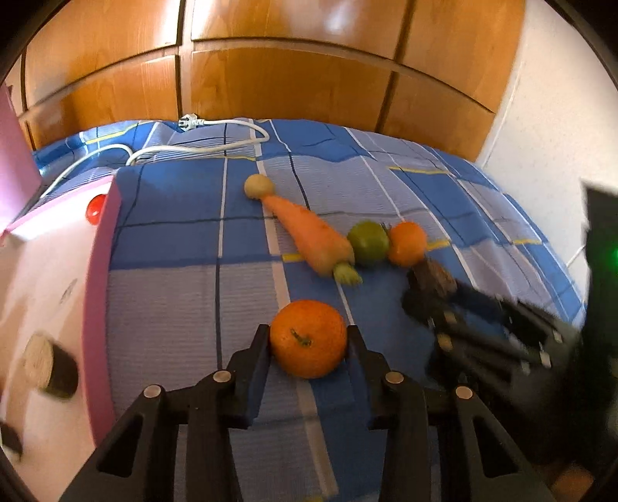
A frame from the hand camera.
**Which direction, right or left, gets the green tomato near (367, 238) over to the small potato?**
left

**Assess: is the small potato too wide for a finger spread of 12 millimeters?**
Yes

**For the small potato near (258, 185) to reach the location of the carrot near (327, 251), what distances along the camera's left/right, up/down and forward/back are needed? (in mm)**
right: 54, down: 62 and back: 50

